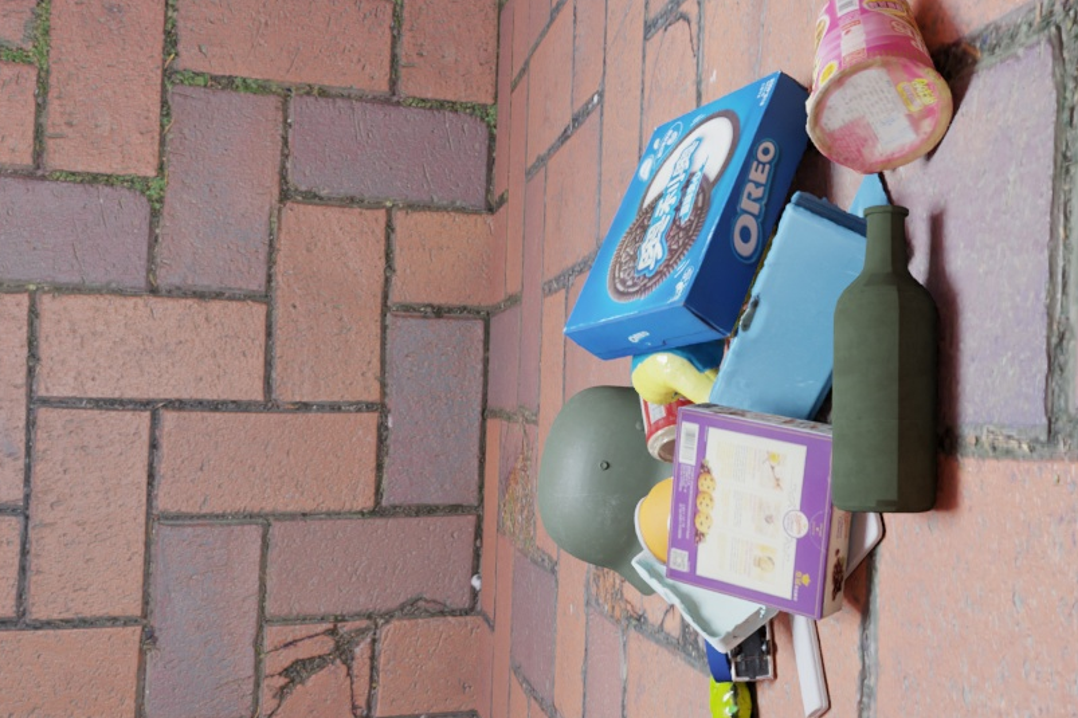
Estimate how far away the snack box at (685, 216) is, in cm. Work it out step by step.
Edges: (765, 77), (639, 355)
Actual size: about 26.7 cm
Apparent size = sqrt((765 - 639)^2 + (355 - 77)^2) = 305 px
Focal length: about 1230 px
Distance = focal length * actual size / apparent size = 1230 * 26.7 / 305 = 107.7 cm
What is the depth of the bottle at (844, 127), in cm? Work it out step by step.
Edges: (858, 81), (858, 173)
Actual size: about 7.0 cm
Apparent size = 173 - 81 = 92 px
Distance = focal length * actual size / apparent size = 1230 * 7.0 / 92 = 93.6 cm
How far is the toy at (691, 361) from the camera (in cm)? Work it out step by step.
Edges: (630, 376), (749, 297)
Actual size: about 13.2 cm
Apparent size = sqrt((749 - 630)^2 + (376 - 297)^2) = 143 px
Distance = focal length * actual size / apparent size = 1230 * 13.2 / 143 = 113.5 cm
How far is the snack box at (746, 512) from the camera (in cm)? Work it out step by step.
Edges: (759, 413), (759, 604)
Actual size: about 15.0 cm
Apparent size = 604 - 413 = 191 px
Distance = focal length * actual size / apparent size = 1230 * 15.0 / 191 = 96.6 cm
